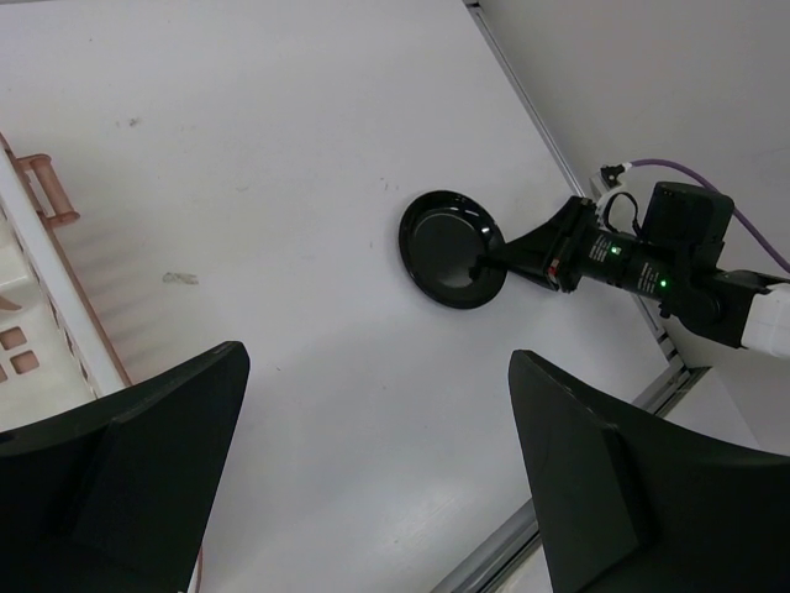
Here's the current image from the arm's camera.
fingertip-to-dish rack near column 62, row 365 distance ... 0.36 meters.
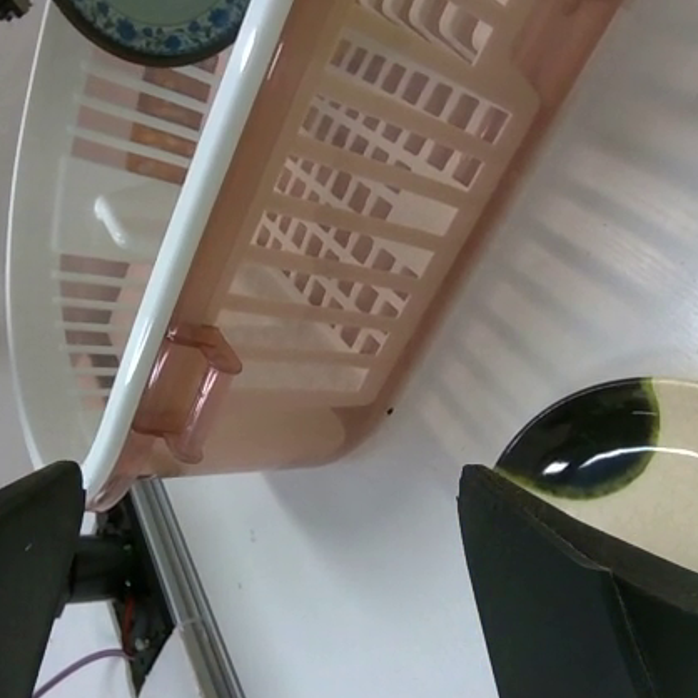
fingertip-to-blue-patterned plate near column 154, row 30 distance ... 0.35 meters.
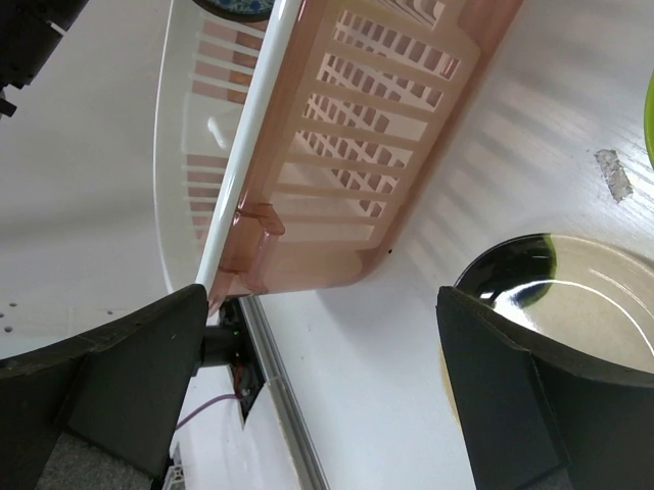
fingertip-to-plate near column 579, row 291 distance ... 0.16 meters.
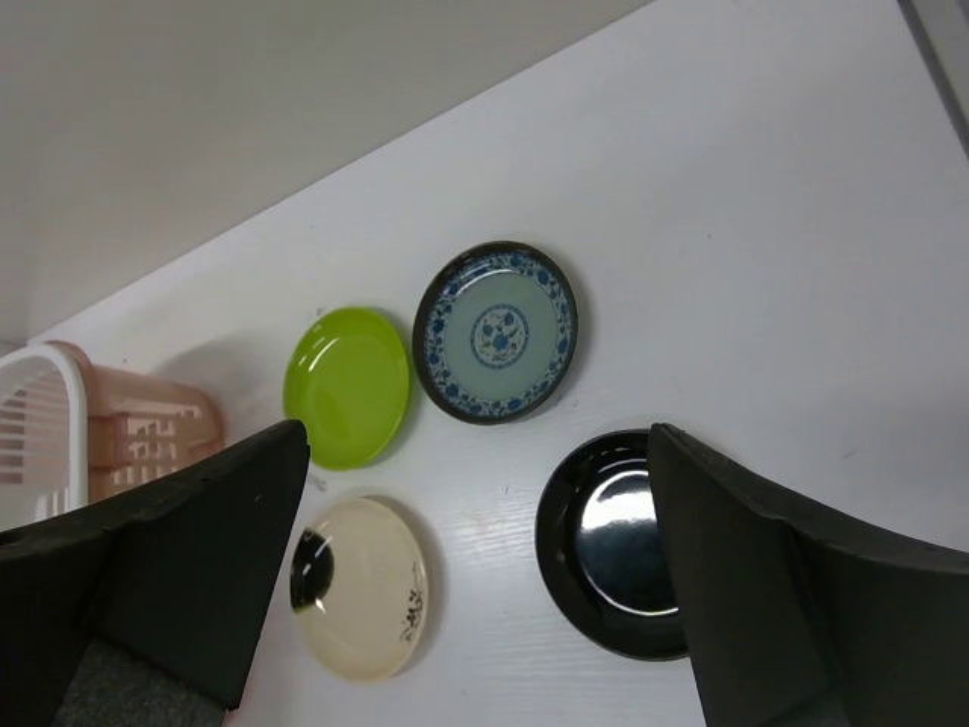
fingertip-to-blue-patterned plate near column 495, row 326 distance ... 0.35 meters.
